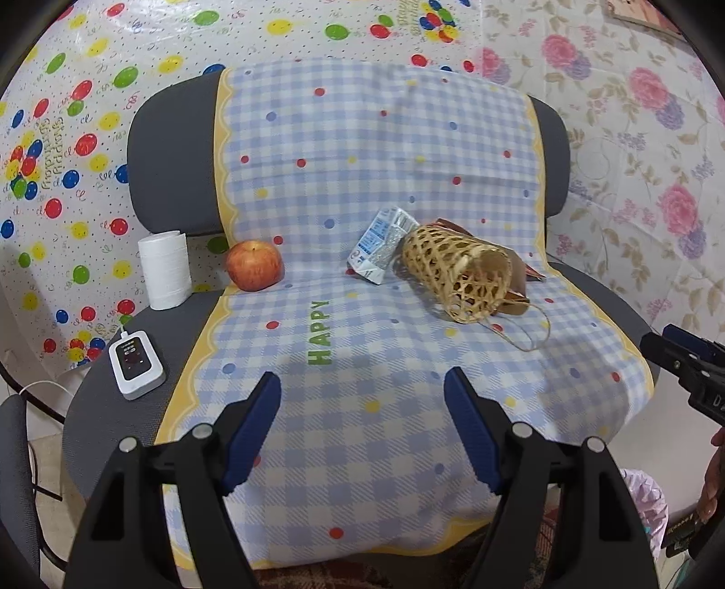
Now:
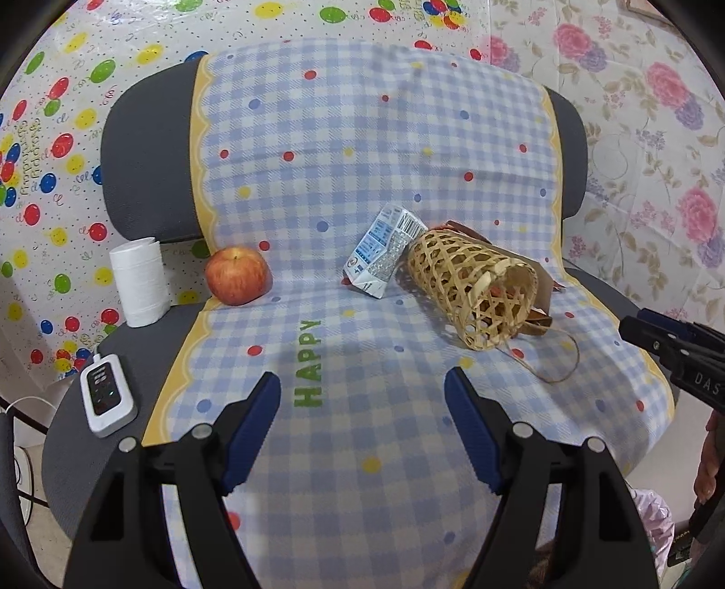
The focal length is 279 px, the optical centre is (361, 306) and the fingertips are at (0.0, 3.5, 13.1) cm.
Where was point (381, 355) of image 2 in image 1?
[379, 325]
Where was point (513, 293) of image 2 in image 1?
[492, 277]
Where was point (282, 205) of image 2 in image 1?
[295, 204]
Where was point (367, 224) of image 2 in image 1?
[368, 221]
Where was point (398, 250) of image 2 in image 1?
[394, 242]
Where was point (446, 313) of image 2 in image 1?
[435, 294]
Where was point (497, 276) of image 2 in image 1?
[473, 258]
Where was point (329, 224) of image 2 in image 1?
[335, 221]
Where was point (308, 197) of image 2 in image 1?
[317, 198]
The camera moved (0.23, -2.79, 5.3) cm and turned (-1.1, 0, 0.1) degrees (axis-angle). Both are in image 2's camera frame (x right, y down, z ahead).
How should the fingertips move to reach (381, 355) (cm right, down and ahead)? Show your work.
Match in image 1: (379, 325)
Lens distortion: small
With the camera's turn undone = (379, 325) rotated by (1.1, 0, -0.1) degrees = (379, 320)
Disparity in y = 320 - 355 = -35 px
Pixels from centre = 320 - 306 = 14 px
Depth = (focal length × move down - pixels from centre × move ahead) / disparity = (279 × (-2.79) - 14 × 5.3) / (-35) = (-778.41 - 74.2) / (-35) = -852.61 / (-35) = 24.4 cm
Right of the camera = (x - centre x) × depth / focal length = (381 - 361) × 24.4 / 279 = 1.7 cm
Down from the camera = (y - centre y) × depth / focal length = (355 - 306) × 24.4 / 279 = 4.3 cm
From the fingertips = (right, down, depth) - fingertips = (1.7, 4.3, 24.4) - (0.0, 3.5, 13.1) = (1.7, 0.8, 11.3) cm
Between the fingers? no
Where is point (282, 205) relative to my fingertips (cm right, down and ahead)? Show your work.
Match in image 1: (295, 204)
Lens distortion: too large to triangulate
Depth by eye ≈ 32.2 cm
Right of the camera ≈ -9.8 cm
Down from the camera ≈ -12.6 cm
From the fingertips = (right, down, depth) - fingertips = (-9.8, -12.6, 32.2) - (0.0, 3.5, 13.1) = (-9.8, -16.1, 19.1) cm
Between the fingers? no
